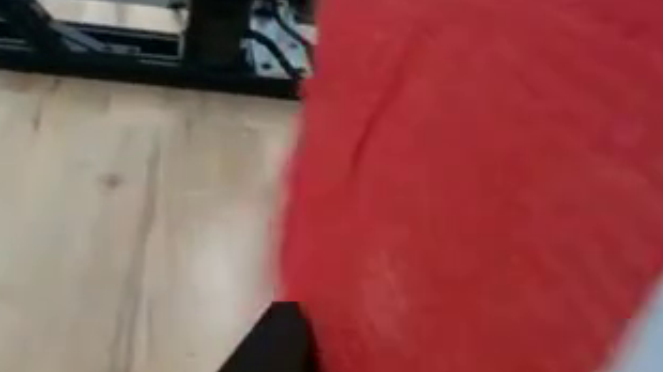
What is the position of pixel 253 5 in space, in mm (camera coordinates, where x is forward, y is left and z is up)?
(579, 67, 151)

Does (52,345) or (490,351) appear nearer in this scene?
(490,351)

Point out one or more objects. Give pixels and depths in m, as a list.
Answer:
- fabric (559, 161): 0.060 m

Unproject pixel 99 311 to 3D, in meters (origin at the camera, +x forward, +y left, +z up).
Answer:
(0.361, 0.128, -0.069)

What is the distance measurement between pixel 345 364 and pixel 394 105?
3.1 centimetres

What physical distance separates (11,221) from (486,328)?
0.40 m

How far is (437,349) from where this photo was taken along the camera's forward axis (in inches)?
2.71

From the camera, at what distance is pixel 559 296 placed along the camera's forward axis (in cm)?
5.8

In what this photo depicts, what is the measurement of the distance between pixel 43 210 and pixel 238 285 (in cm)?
13.6

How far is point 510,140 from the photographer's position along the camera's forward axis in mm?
65

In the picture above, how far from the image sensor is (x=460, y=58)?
0.241 ft

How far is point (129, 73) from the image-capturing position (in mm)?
576

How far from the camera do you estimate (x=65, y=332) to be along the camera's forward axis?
1.125 ft

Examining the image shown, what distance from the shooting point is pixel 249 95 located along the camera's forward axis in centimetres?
60.5

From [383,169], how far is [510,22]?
23 millimetres

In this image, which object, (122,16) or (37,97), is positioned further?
(122,16)

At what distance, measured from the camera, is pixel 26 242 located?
392 mm

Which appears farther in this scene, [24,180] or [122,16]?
[122,16]
